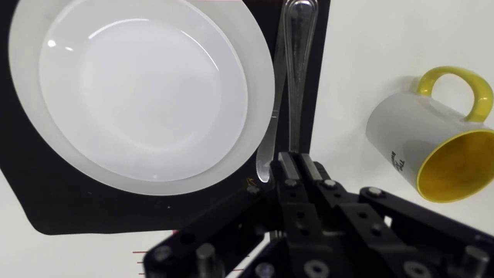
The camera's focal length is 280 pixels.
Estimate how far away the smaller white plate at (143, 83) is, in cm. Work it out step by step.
Physical size ≈ 19.3 cm
Edge pixels: (41, 90), (246, 90)
Size in pixels = 246 - 41 = 205 px
Distance from the camera = focal length × physical size / size in pixels = 280 × 19.3 / 205 = 26.4 cm
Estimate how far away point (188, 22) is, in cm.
24.8
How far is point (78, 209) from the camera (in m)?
0.366
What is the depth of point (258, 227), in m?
0.122
